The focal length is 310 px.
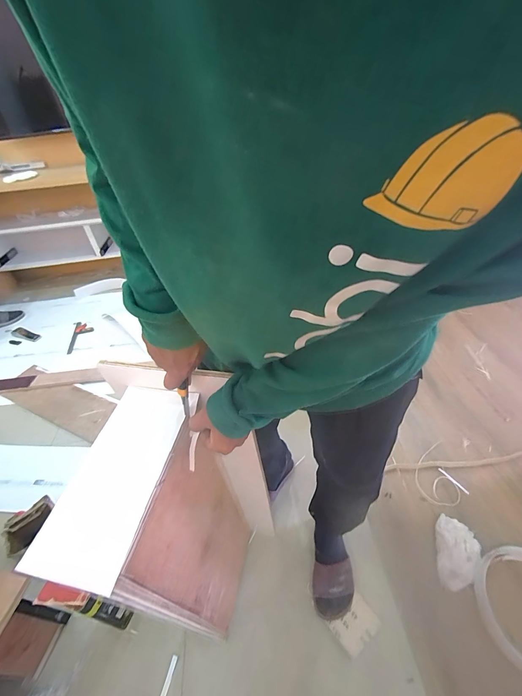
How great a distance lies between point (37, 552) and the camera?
358 millimetres

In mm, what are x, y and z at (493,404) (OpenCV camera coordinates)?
(885, 215, 1193)

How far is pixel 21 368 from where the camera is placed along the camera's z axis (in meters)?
1.579

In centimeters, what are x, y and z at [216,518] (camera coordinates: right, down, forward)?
(-8.9, 34.5, 63.3)

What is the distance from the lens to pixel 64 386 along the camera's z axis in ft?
4.744

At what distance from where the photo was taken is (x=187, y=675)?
28.32 inches

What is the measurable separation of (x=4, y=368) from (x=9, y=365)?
25 millimetres

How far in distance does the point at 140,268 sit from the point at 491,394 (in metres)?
1.397

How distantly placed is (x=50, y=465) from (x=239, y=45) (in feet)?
4.623

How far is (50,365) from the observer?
5.272 feet

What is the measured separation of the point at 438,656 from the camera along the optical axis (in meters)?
0.716

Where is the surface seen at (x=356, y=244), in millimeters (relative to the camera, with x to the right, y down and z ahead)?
(51, -55, 167)

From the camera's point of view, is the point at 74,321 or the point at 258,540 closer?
the point at 258,540

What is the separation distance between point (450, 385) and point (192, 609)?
120.0cm

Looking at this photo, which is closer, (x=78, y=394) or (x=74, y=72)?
(x=74, y=72)

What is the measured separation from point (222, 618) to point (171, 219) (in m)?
0.858

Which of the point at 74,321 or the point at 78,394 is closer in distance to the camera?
the point at 78,394

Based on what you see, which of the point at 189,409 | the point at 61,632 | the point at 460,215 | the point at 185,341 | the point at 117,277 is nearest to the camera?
the point at 460,215

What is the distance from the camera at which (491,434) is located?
1.098 m

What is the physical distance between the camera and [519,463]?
1.027 m

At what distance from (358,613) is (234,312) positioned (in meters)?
0.894

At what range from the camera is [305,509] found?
99.5 centimetres

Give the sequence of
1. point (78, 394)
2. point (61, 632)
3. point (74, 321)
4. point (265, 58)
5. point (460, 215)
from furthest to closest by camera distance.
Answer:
point (74, 321) → point (78, 394) → point (61, 632) → point (460, 215) → point (265, 58)
